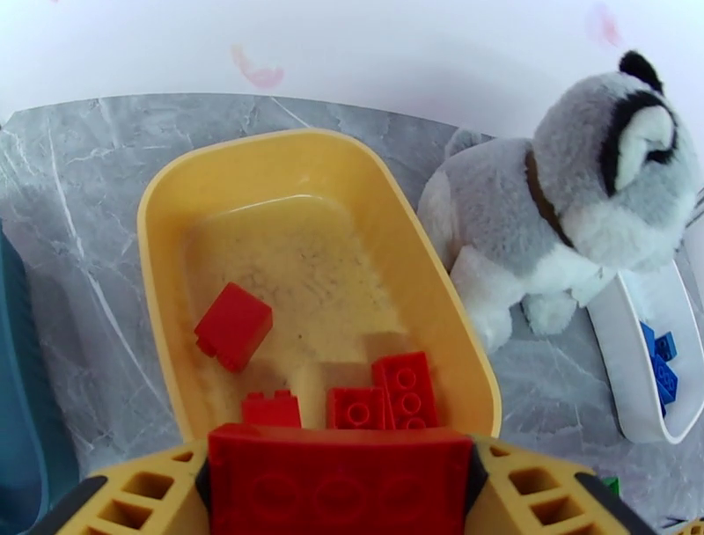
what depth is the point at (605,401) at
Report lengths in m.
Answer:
0.268 m.
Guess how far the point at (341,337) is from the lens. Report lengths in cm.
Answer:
Somewhere near 24.7 cm.
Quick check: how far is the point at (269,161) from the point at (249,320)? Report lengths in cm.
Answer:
Roughly 11.4 cm in a straight line.
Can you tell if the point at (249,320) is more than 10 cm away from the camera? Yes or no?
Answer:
Yes
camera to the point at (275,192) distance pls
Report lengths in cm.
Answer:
I'd estimate 27.4 cm.
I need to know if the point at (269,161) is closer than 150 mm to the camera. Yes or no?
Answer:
No
